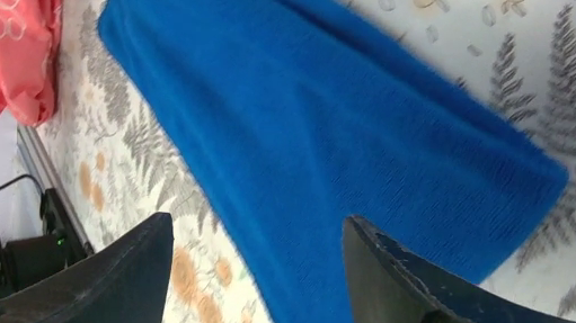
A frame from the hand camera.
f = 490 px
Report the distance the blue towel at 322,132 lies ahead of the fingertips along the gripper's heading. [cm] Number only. 7.2
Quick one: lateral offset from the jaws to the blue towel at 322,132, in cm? 3.0 right
